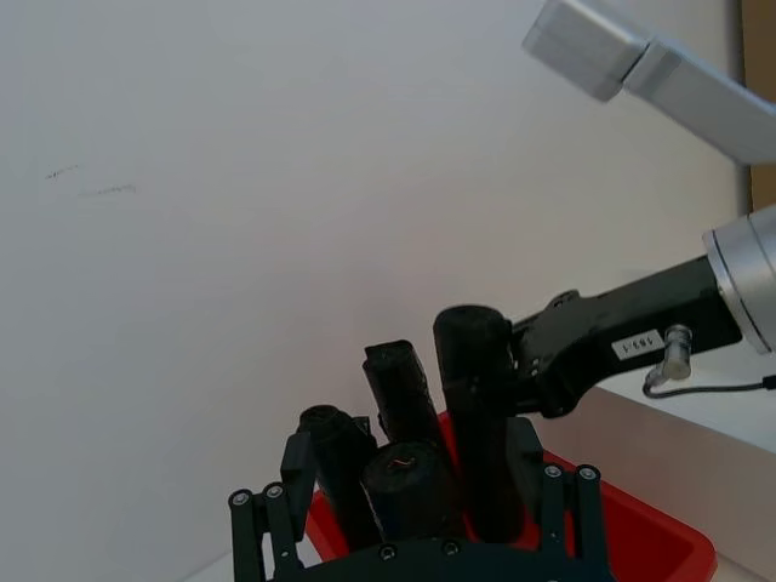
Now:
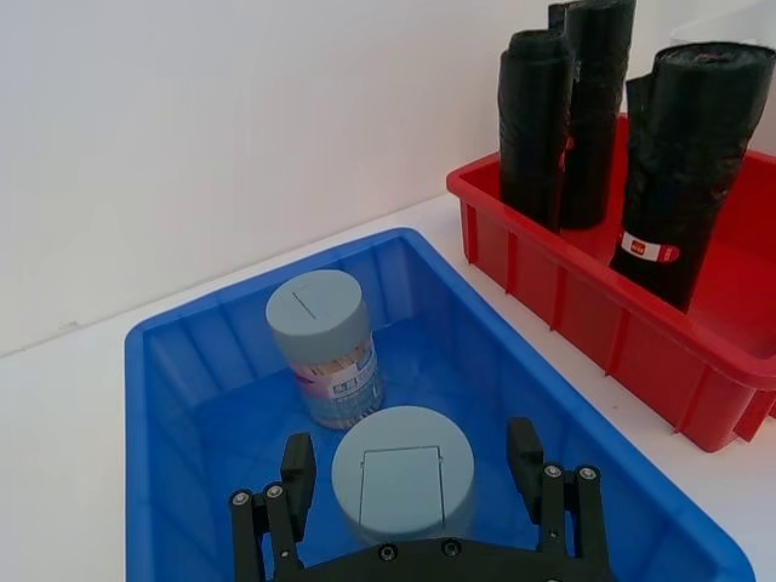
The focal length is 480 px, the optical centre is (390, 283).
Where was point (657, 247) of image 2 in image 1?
out of view
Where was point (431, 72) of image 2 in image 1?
[299, 398]
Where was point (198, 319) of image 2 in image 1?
out of view
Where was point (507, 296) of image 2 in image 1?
out of view
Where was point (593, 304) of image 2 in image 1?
out of view
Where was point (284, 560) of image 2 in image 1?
on the gripper
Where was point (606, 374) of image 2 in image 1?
out of view
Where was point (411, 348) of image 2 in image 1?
out of view
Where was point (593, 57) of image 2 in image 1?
[394, 398]
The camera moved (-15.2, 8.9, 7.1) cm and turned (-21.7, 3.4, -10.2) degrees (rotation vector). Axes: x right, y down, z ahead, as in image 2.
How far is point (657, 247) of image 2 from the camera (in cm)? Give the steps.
Match in image 1: out of view, so can't triangulate
Depth ≈ 24.1 cm
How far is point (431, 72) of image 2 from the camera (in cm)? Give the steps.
Match in image 1: (299, 398)
Lens distortion: small
Corrected for the turn = (299, 398) rotated by (21.7, -3.4, 10.2) degrees = (267, 194)
Disparity in x = 267 - 431 = -164 px
Pixels from centre = 267 - 390 = -123 px
Depth = (focal length * move right - pixels from centre * move ahead) / disparity = (480 * (-15.2) - (-123) * 7.1) / (-164) = (-7296 - (-873.3)) / (-164) = -6422.7 / (-164) = 39.2 cm
